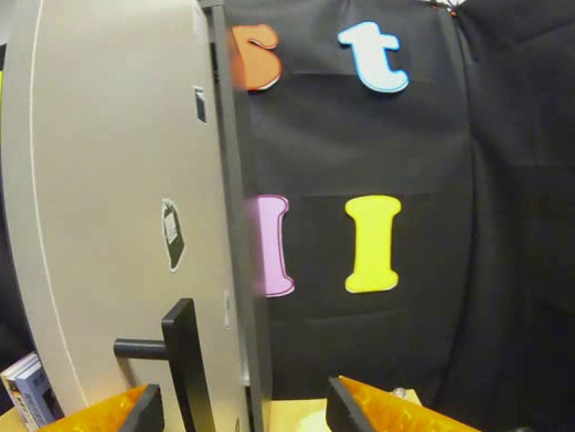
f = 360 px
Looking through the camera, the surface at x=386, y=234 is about 0.841m away.
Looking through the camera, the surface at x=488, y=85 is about 0.787m away.
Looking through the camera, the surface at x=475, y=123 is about 0.832m away.
